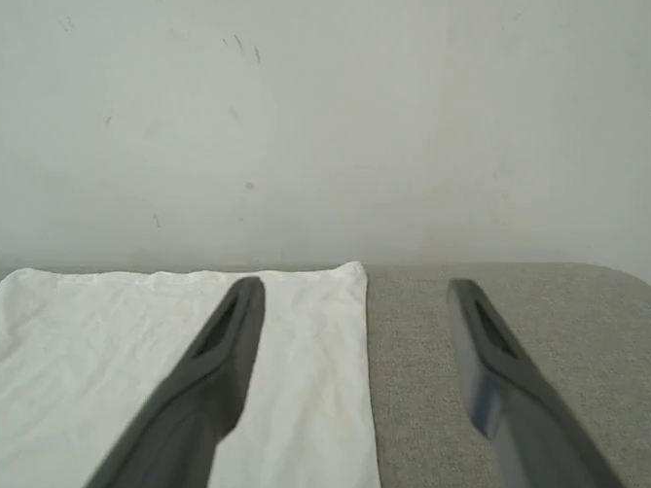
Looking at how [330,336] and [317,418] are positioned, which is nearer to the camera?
[317,418]

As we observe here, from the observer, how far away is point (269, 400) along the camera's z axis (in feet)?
1.039

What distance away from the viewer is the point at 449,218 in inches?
23.04

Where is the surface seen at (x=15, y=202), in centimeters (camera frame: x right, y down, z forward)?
(-38.3, -5.2, 60.8)

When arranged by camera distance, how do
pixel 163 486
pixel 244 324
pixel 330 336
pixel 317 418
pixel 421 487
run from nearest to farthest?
pixel 163 486
pixel 244 324
pixel 421 487
pixel 317 418
pixel 330 336

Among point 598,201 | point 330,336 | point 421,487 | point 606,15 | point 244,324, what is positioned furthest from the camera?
point 598,201

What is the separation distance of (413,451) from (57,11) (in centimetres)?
52.3

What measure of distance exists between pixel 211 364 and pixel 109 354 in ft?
1.044

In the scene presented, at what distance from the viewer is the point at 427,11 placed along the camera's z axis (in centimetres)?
46.4

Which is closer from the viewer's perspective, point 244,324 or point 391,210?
point 244,324

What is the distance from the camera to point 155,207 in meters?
0.600

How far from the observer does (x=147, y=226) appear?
614 mm

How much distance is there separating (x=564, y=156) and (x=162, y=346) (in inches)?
18.50

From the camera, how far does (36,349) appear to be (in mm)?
371

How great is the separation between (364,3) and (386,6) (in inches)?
0.89

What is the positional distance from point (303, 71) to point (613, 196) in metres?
0.400

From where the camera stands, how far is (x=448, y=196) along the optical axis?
57.1cm

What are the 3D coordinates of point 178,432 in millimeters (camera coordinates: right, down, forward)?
(-21, 27, 72)

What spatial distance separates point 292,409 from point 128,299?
0.672ft

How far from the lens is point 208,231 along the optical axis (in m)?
0.614

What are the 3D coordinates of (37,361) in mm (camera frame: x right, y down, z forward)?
(-208, 85, 359)

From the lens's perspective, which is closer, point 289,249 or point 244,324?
point 244,324

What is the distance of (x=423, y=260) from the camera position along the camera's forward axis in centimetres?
62.0
